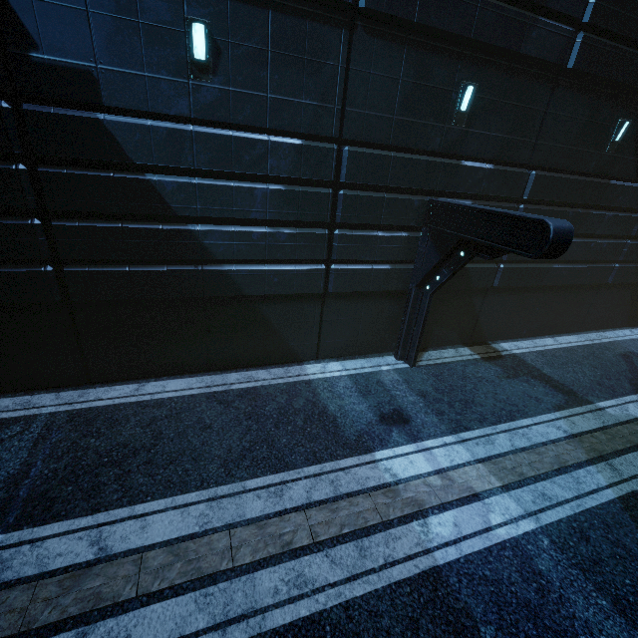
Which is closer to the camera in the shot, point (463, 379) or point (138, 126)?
point (138, 126)

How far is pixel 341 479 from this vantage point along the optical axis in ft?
20.2

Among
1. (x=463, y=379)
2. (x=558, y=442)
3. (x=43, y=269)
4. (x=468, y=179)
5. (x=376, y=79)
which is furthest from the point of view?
(x=463, y=379)

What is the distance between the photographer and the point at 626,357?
12.1 meters

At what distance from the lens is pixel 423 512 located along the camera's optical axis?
5.73m

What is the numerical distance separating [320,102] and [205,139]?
2615 millimetres

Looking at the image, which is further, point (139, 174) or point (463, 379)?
point (463, 379)

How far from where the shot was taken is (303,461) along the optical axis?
21.3ft

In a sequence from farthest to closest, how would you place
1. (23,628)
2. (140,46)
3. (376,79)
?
(376,79) → (140,46) → (23,628)

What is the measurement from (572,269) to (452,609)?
39.0 ft

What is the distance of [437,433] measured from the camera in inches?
297

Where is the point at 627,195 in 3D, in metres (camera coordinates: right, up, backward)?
(10.59, 4.22, -10.95)

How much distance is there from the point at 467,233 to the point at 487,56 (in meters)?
4.38

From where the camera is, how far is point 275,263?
8109mm

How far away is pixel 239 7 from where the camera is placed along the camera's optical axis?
5.86 m

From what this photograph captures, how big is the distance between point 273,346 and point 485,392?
20.6 ft

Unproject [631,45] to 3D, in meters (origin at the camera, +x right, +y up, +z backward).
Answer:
(8.48, 7.43, -8.66)

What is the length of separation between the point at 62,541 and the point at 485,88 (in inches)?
494

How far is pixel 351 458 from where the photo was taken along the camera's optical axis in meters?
6.66

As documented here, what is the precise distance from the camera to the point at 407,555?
198 inches

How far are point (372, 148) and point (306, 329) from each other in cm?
505

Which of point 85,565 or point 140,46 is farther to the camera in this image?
point 140,46

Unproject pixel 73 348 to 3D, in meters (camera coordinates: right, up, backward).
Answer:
(-5.75, -0.69, -7.46)
